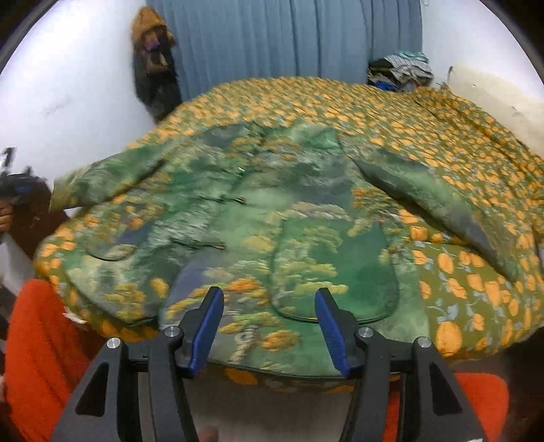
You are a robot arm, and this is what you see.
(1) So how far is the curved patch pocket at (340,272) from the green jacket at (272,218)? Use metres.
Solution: 0.117 m
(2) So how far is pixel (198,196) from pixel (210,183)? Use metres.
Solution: 0.041 m
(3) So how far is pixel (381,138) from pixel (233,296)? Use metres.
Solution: 0.638 m
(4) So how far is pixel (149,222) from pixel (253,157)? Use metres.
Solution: 0.254 m
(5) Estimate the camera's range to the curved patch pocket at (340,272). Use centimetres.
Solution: 20.9 cm
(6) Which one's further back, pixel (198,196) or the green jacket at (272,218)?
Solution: pixel (198,196)
